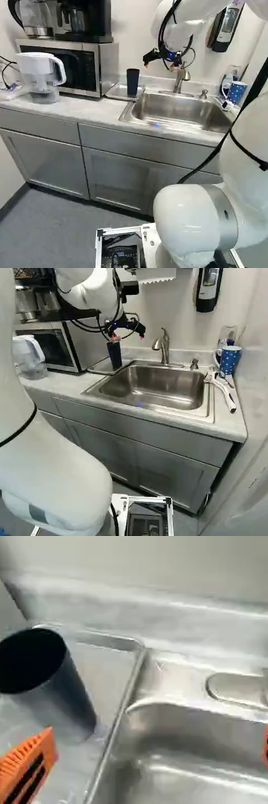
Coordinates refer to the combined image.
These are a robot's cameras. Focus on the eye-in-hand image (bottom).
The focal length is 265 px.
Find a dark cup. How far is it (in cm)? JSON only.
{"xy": [55, 692], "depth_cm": 28.3}
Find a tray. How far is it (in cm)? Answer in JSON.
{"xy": [108, 668], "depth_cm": 47.3}
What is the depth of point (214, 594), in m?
0.431
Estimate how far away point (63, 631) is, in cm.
51.0
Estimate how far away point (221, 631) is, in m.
0.457
